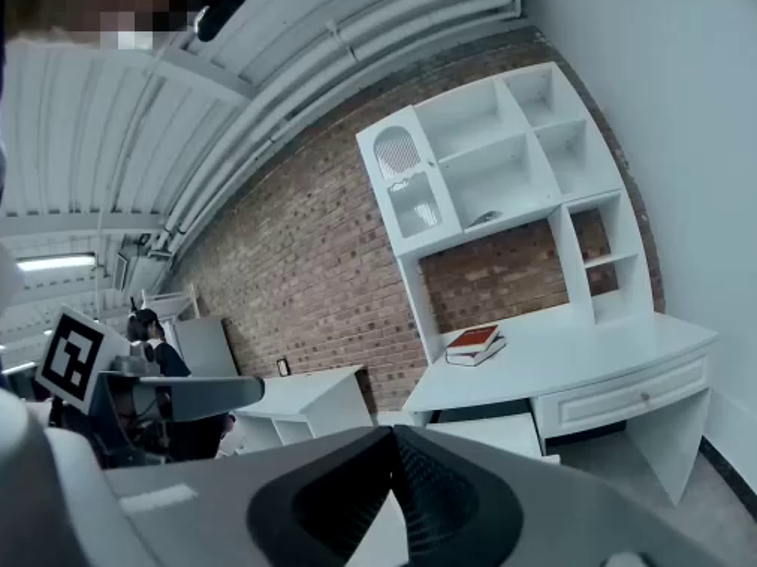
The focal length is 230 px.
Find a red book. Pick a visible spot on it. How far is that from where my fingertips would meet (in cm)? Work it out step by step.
Where the fingertips would meet: at (380, 420), depth ≈ 10.7 cm
Red book: at (474, 341), depth ≈ 86.4 cm
Forward = object depth - fingertip depth = 86.4 - 10.7 = 75.7 cm
Right of the fingertips ≈ 32.6 cm
Down from the fingertips ≈ 5.9 cm
Straight-line distance = √(forward² + right² + down²) = √(75.7² + 32.6² + 5.9²) = 82.6 cm
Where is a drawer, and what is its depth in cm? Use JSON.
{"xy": [588, 407], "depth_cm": 47.2}
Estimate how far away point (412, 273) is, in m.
1.064
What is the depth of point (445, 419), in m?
0.826
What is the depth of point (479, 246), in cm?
110.9
